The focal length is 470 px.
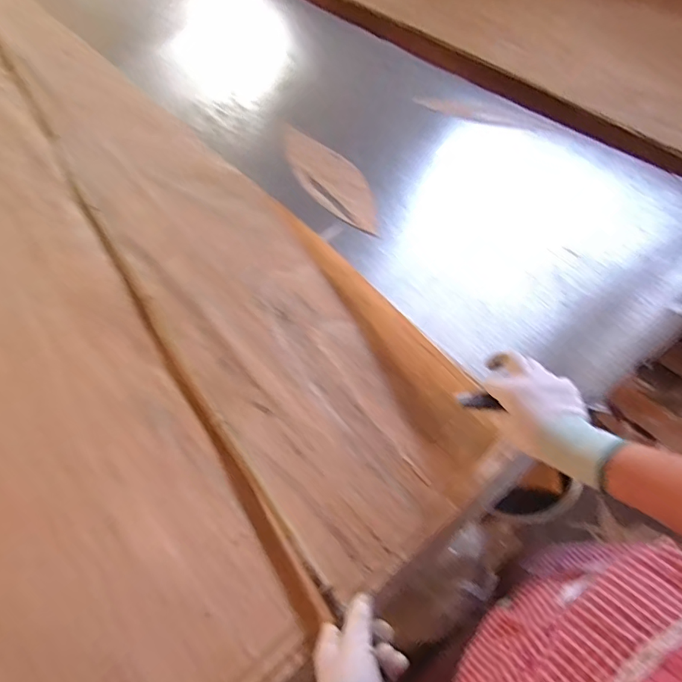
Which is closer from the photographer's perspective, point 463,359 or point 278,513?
point 278,513

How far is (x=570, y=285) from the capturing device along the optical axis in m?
0.738

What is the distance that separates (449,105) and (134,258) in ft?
2.481

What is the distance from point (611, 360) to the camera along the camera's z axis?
672 mm

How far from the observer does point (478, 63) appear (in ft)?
5.733

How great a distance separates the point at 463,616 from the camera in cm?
65.5

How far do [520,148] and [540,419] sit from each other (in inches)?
27.59

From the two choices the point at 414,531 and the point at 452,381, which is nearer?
the point at 414,531

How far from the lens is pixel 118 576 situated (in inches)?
21.40

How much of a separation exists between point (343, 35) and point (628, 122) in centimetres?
90.8

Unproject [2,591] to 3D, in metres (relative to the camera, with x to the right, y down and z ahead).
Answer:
(-0.395, 0.292, 0.550)

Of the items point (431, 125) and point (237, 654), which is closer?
point (237, 654)

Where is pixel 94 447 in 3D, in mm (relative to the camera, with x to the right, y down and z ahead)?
(-331, 143, 634)

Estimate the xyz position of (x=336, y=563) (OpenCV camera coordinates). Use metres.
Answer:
(-0.005, 0.257, 0.543)

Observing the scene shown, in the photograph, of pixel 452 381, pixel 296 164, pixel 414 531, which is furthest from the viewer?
pixel 296 164

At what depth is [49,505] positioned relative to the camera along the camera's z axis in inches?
23.61

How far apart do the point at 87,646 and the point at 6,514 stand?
0.692 ft

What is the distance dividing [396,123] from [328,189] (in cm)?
26.9

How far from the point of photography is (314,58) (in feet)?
3.802

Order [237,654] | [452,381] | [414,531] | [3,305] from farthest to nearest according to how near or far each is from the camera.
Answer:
[3,305] → [452,381] → [414,531] → [237,654]

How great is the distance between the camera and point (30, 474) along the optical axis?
2.054 feet

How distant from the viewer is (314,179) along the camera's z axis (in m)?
0.919

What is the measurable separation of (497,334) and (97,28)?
4.840ft
